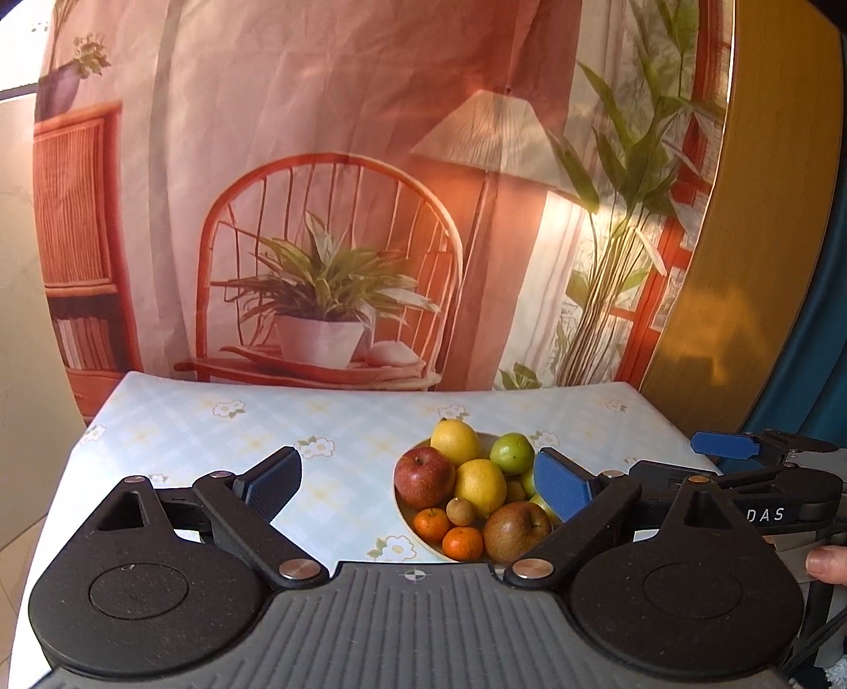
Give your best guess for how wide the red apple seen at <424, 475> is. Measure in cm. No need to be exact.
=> 6 centimeters
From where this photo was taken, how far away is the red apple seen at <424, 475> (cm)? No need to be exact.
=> 36 centimeters
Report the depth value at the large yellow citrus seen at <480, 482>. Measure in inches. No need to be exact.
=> 15 inches
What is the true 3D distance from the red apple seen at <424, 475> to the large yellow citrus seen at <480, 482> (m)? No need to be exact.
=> 0.06 meters
